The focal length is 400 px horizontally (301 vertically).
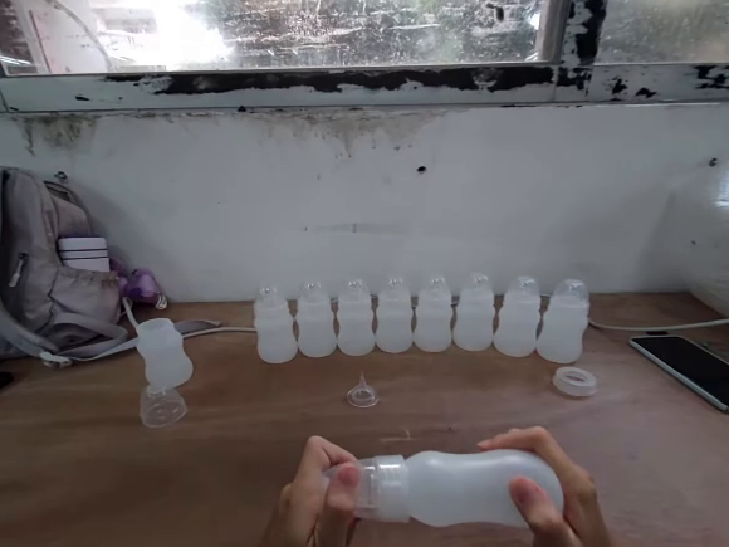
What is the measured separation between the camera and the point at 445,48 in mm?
571

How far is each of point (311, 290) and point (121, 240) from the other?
404 mm

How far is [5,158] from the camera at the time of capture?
0.584 m

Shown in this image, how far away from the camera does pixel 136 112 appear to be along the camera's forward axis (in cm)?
57.3

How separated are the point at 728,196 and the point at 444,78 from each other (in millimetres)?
456

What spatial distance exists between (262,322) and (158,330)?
11.9 centimetres

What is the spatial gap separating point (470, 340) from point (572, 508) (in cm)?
31.4

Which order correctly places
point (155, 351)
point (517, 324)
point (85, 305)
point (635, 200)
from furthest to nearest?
point (635, 200)
point (85, 305)
point (517, 324)
point (155, 351)

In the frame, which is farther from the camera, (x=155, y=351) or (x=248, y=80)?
(x=248, y=80)

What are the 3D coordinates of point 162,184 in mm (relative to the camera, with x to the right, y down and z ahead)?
(-327, -191, 620)

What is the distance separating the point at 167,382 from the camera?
1.456ft

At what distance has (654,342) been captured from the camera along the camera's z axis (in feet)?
1.861

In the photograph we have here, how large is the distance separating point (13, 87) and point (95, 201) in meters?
0.253

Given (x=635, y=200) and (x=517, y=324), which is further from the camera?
(x=635, y=200)

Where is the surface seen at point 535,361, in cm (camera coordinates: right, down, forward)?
(22.1, 14.9, 53.5)

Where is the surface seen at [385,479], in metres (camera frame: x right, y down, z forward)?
(0.012, 0.165, 0.257)

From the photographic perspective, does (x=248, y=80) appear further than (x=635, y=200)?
No

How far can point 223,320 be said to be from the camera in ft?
2.140

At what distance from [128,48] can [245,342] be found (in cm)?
961.7

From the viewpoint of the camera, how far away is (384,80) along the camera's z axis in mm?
579

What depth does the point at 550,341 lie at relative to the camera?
527mm

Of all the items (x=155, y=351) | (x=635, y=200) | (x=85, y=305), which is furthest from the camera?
(x=635, y=200)

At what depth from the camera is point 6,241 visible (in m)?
0.561
